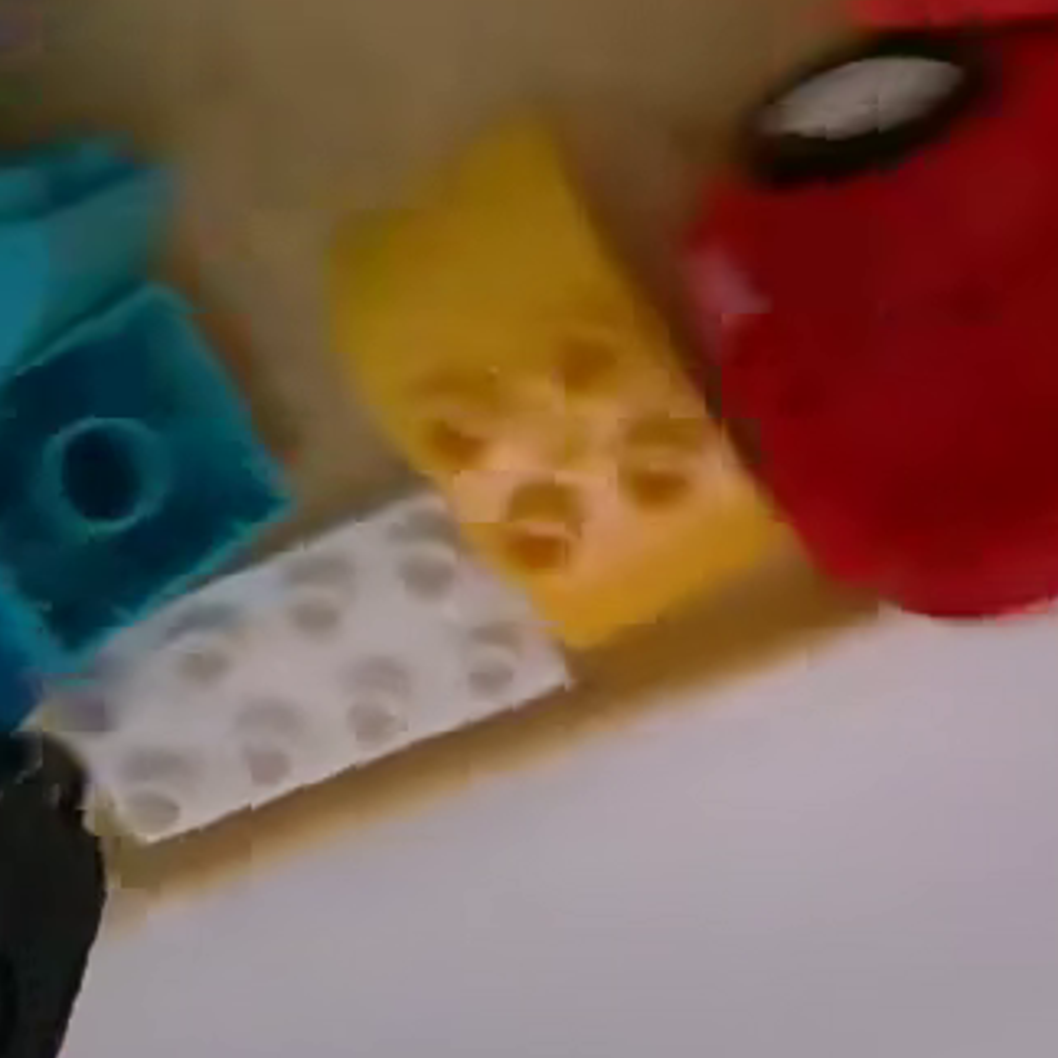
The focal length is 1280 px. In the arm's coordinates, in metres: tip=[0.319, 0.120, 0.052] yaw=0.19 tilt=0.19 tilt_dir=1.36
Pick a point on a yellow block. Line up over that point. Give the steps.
Yellow block: pixel (550, 383)
Spot straight below the gripper: (664, 524)
Offset right in the picture ≈ -0.013 m
Offset up in the picture ≈ 0.019 m
Picture right, in the arm's axes = (cos(yaw), sin(yaw)) = (cos(0.19), sin(0.19)) = (0.982, 0.189)
Picture up, in the arm's axes = (-sin(yaw), cos(yaw)) = (-0.189, 0.982)
Move = offset right · picture right + offset up · picture up = -0.013 · (0.982, 0.189) + 0.019 · (-0.189, 0.982) = (-0.016, 0.016) m
New position = tip + move = (0.319, 0.120) + (-0.016, 0.016) = (0.303, 0.136) m
Distance to move = √((-0.016)² + 0.016²) = 0.023 m
Already lined up (within 0.02 m)? 0.023 ≥ 0.02, so no
